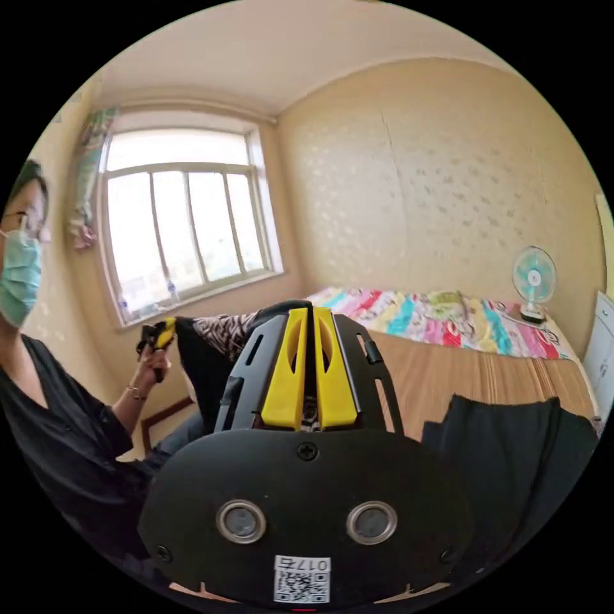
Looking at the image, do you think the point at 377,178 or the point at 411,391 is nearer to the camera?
the point at 411,391

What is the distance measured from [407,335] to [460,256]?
89.4cm

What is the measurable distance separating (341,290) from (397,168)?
4.210ft

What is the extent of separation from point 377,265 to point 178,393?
2.158 m

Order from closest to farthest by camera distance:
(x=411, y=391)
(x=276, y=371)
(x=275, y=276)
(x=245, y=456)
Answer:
(x=245, y=456) → (x=276, y=371) → (x=411, y=391) → (x=275, y=276)

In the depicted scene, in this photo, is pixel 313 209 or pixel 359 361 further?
pixel 313 209

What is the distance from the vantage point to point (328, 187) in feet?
5.093

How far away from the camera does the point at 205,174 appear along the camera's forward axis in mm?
1321

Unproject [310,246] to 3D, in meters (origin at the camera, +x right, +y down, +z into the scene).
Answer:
(0.042, -0.776, 1.981)

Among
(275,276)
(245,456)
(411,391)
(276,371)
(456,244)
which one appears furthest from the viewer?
(275,276)

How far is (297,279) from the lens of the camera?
2168 mm

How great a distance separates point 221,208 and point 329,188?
1.127 m

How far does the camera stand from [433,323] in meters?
0.942

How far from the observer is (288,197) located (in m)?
1.899

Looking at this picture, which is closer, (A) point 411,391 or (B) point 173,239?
(A) point 411,391

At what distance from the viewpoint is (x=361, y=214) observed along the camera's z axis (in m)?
1.470

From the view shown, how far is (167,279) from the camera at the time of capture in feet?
4.174

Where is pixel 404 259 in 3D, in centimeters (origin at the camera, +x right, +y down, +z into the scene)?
(84.9, -47.2, 137.8)

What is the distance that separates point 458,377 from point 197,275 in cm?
200.0

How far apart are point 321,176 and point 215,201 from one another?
44.42 inches

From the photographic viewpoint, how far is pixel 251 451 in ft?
0.140

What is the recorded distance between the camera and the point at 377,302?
138.3 cm

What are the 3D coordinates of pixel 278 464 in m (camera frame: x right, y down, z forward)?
(-0.008, 0.043, 0.040)
